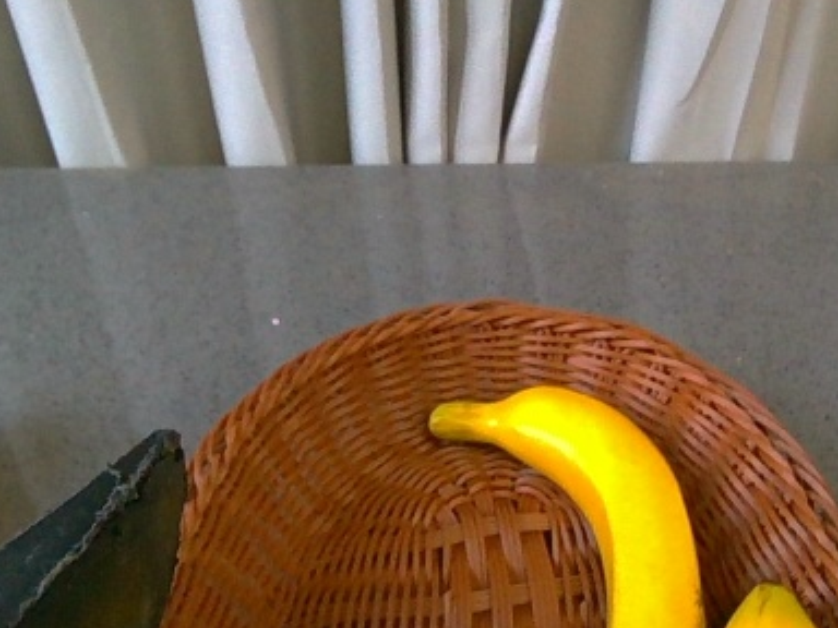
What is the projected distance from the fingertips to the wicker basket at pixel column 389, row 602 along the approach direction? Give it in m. That'd be 0.142 meters.
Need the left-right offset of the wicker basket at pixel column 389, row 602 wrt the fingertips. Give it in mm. 40 millimeters to the left, roughly.
